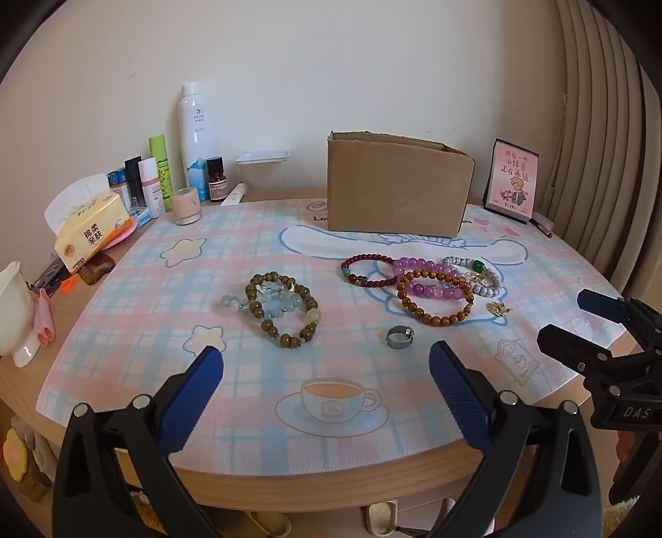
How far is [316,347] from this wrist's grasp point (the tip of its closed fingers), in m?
0.046

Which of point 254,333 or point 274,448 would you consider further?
point 254,333

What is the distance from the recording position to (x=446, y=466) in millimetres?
101

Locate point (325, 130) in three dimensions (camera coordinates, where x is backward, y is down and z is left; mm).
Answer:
(-439, -287, 3)

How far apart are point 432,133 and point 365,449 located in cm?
56.6

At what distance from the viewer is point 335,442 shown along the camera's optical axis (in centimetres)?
11.8

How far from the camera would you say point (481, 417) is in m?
0.060

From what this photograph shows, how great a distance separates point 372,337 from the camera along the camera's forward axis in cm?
18.2

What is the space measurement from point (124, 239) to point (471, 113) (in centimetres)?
73.5

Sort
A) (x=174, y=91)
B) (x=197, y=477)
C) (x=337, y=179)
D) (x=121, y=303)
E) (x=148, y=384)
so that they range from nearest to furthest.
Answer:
(x=197, y=477) → (x=148, y=384) → (x=121, y=303) → (x=337, y=179) → (x=174, y=91)

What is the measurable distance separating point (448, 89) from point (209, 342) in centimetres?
61.5

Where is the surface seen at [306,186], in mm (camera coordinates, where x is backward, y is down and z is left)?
(-500, -187, 41)

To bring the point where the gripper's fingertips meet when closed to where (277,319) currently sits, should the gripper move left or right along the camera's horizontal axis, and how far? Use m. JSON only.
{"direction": "left", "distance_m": 0.038}

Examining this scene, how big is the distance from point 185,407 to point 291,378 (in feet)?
0.292

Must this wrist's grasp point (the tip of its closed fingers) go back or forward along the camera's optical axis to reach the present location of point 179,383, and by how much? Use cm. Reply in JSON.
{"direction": "back", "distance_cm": 5.8}

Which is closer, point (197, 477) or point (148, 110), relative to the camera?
point (197, 477)

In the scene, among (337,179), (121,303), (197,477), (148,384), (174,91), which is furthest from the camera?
(174,91)

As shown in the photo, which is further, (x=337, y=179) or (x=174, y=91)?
(x=174, y=91)

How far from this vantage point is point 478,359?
0.159 metres

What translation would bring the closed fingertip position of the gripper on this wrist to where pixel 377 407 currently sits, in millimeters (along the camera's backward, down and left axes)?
(-6, 43, -31)

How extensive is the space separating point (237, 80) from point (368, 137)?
28.9 centimetres

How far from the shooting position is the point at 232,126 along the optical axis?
16.03 inches

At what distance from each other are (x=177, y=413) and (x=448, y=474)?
13.7cm

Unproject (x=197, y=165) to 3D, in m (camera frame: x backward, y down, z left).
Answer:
(-0.396, -0.209, 0.240)

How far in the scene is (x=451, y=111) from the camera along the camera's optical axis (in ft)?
1.382

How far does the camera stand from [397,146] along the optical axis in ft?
0.806

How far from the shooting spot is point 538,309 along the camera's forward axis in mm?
203
